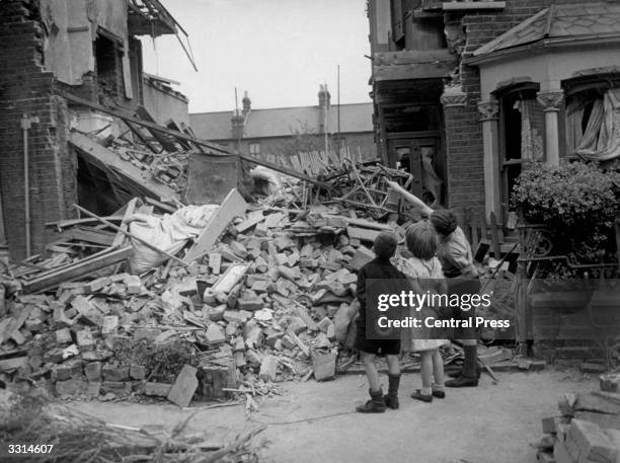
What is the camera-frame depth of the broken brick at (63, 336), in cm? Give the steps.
Opposite edges: (55, 336), (71, 336)
Actual span across the line of sight ≈ 20.4 cm
Span in pixels = 71 − 55 = 16 px
Focal length ≈ 600 px
Distance = focal length × actual span / span in pixels = 600 × 20.4 / 16 = 765.0 cm
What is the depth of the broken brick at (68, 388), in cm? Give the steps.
Opposite edges: (54, 389), (84, 386)
Actual span across the line of sight ≈ 33.1 cm
Span in pixels = √((84 − 54)² + (389 − 386)²) = 30 px
Distance = focal length × actual span / span in pixels = 600 × 33.1 / 30 = 662.0 cm
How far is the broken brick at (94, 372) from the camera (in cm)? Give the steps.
Opposite edges: (93, 361), (93, 381)
Actual span across the line of sight ≈ 22.4 cm
Span in pixels = 381 − 361 = 20 px
Distance = focal length × actual span / span in pixels = 600 × 22.4 / 20 = 672.0 cm
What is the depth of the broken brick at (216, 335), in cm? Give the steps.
Opposite edges: (214, 322), (214, 345)
Actual span across the line of sight ≈ 27.0 cm
Span in pixels = 345 − 322 = 23 px
Distance = focal length × actual span / span in pixels = 600 × 27.0 / 23 = 704.3 cm
